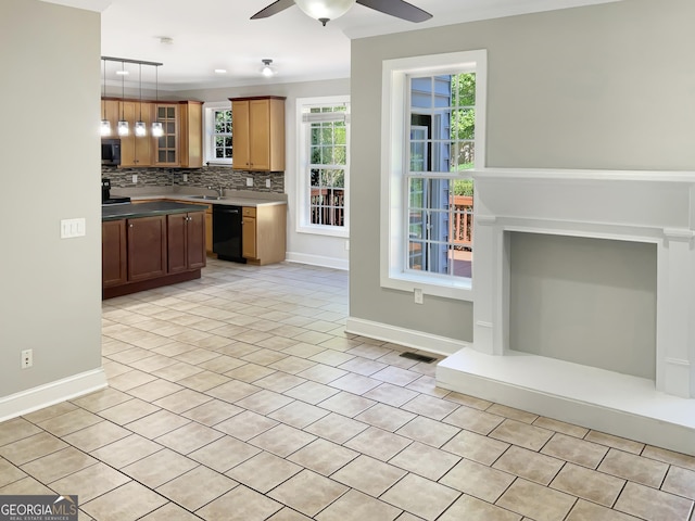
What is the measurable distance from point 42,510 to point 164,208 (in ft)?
16.0

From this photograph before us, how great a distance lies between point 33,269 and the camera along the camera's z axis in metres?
3.73

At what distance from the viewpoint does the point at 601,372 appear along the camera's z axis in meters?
4.00

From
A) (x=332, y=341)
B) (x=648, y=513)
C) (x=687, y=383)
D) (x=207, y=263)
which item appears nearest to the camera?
(x=648, y=513)

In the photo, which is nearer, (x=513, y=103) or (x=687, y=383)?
(x=687, y=383)

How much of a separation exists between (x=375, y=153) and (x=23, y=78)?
2567 millimetres

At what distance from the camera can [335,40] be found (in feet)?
19.1

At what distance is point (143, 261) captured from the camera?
6871 mm

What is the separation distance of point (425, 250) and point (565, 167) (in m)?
1.46

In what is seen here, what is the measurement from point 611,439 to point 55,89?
3747 mm

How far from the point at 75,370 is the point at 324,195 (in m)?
5.17

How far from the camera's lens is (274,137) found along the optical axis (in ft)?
28.5

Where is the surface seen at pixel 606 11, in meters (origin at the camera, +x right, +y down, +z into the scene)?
(1.57, -1.51, 3.83)

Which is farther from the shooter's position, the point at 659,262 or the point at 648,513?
the point at 659,262

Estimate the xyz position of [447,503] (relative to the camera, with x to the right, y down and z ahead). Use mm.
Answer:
(447, 1080, 2814)

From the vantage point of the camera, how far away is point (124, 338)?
5.30 metres

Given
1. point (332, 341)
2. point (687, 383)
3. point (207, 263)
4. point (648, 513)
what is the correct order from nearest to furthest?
point (648, 513) < point (687, 383) < point (332, 341) < point (207, 263)

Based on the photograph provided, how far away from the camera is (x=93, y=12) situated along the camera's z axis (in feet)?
12.6

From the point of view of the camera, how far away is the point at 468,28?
4.45m

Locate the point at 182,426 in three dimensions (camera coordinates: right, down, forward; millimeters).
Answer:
(-935, 941, 3594)

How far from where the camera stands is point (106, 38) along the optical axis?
5.77 m

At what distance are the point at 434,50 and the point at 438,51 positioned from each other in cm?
3
